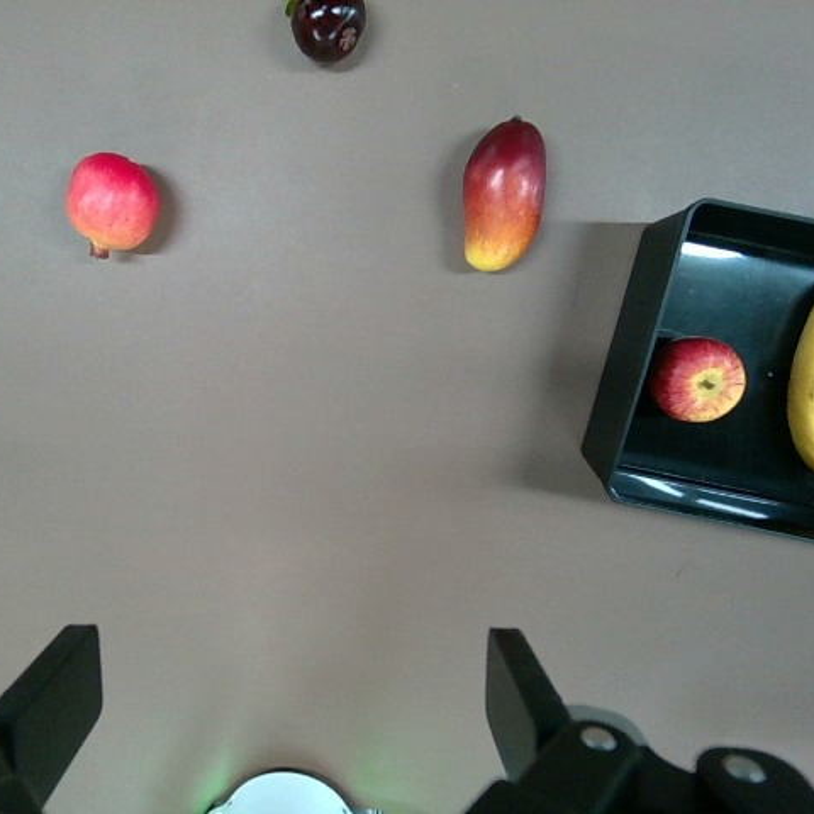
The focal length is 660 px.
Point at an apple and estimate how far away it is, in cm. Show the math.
Location: (696, 380)
Opposite edges: (696, 338), (696, 421)
Span in the image = 421 - 338 = 83 px
Physical span ≈ 7.0 cm
Distance = focal length · physical span / span in the image = 660 · 7.0 / 83 = 55.7 cm
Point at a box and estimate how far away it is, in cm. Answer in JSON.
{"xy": [730, 272], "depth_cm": 59.0}
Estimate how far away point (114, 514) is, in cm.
66.9
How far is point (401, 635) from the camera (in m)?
0.681
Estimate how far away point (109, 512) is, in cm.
66.9
